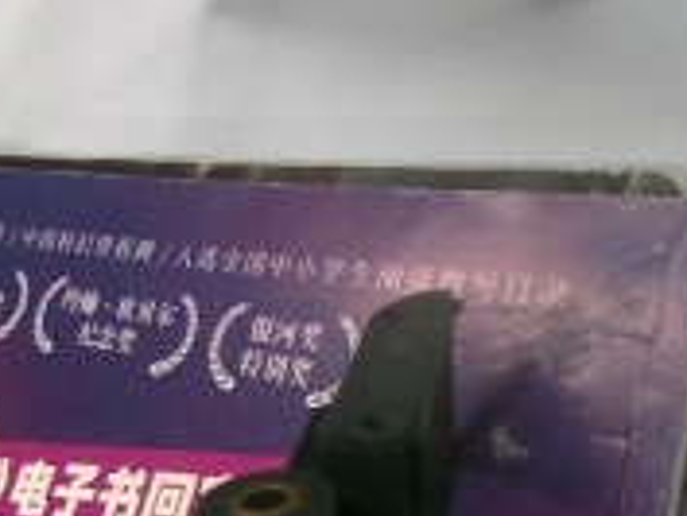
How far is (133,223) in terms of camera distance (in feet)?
0.542

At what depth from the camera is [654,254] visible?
0.092m

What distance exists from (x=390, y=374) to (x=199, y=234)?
0.266 ft

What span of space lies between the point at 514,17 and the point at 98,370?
95mm

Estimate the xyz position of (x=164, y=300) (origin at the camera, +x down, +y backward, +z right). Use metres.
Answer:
(0.008, -0.155, -0.030)

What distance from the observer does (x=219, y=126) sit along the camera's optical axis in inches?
7.03

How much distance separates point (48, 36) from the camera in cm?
22.3

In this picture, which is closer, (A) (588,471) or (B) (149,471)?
(A) (588,471)

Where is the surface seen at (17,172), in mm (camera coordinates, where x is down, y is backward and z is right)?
(-17, -185, -63)

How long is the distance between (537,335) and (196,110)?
0.356 feet

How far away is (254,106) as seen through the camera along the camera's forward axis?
175 millimetres

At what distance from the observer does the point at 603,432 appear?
8.9 cm

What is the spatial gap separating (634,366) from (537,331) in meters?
0.013

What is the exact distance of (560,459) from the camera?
9.1cm

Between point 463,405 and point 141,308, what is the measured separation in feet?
0.249

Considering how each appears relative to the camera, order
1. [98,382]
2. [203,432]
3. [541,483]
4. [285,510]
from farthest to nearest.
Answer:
[98,382] > [203,432] > [541,483] > [285,510]

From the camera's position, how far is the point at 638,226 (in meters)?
0.094

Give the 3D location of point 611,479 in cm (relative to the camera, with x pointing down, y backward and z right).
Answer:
(2.6, -9.6, 3.2)

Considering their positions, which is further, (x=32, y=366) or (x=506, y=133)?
(x=32, y=366)

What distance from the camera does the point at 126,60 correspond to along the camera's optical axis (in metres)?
0.203

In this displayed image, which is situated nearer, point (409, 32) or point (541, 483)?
point (541, 483)

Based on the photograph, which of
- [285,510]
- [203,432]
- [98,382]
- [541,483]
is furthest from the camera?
[98,382]

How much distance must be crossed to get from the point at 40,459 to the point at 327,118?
0.258ft
